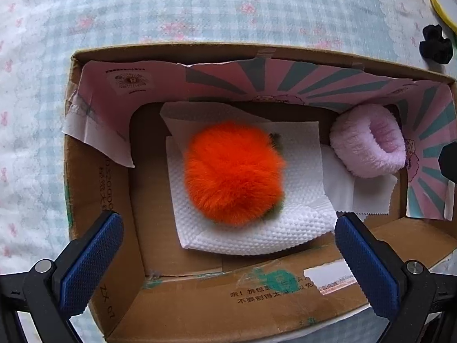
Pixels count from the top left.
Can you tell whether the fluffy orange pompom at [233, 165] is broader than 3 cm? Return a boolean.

True

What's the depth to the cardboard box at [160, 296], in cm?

16.3 cm, roughly.

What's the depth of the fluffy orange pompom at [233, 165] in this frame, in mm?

It's about 157 mm away.

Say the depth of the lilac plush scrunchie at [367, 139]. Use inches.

Around 7.7 in.

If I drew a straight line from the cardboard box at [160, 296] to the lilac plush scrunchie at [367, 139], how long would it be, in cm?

The distance is about 21.3 cm.

